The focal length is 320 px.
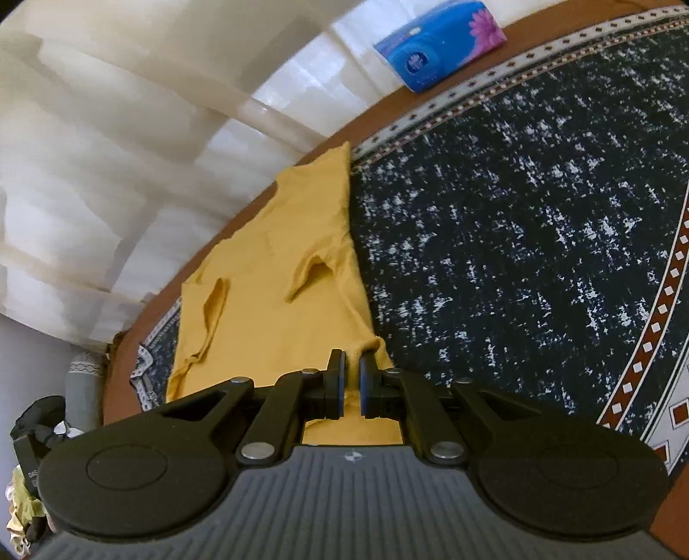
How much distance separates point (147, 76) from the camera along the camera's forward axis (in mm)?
278

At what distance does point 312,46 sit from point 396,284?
0.976 ft

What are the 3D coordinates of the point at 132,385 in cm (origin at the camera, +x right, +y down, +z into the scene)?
(-45.2, 22.1, 53.8)

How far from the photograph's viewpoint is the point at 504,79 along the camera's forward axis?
212 mm

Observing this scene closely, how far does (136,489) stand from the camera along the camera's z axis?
0.038 metres

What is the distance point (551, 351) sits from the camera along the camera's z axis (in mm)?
123

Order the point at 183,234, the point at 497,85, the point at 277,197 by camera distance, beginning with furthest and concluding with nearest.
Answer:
the point at 183,234 → the point at 277,197 → the point at 497,85

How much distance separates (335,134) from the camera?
15.28 inches

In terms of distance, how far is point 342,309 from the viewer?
8.85 inches

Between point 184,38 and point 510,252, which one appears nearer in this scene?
point 510,252

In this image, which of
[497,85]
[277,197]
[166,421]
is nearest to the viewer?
[166,421]

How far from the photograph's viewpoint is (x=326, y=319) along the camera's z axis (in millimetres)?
233

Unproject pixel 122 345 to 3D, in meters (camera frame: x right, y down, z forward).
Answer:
(-0.653, 0.190, 0.756)

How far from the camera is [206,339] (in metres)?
0.345

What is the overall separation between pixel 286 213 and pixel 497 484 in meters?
0.322

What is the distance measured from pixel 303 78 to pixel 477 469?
394 millimetres

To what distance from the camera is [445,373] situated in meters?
0.155

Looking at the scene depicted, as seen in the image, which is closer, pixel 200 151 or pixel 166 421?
pixel 166 421

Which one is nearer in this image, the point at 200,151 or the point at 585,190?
the point at 585,190

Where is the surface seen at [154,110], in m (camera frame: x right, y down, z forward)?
(-0.255, -0.224, 0.325)

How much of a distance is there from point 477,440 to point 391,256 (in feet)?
0.531

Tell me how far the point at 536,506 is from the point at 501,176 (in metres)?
0.190
